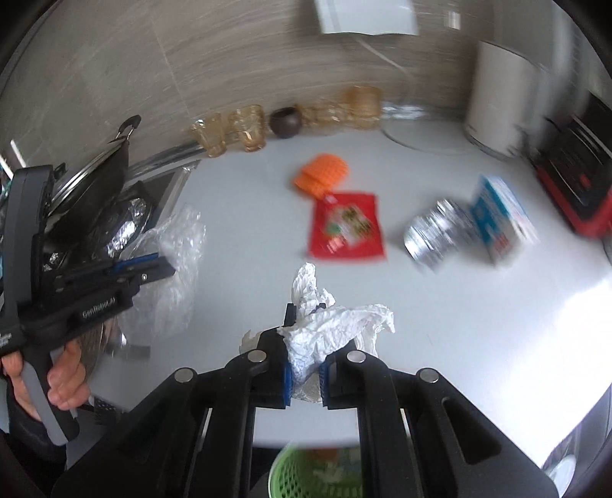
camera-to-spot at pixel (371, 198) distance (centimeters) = 32.3
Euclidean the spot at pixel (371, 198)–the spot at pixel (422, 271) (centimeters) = 12.9
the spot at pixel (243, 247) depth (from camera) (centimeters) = 31.8
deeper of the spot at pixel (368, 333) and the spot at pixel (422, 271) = spot at pixel (422, 271)
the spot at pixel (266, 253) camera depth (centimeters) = 30.5
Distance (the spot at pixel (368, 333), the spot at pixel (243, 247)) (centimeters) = 24.3
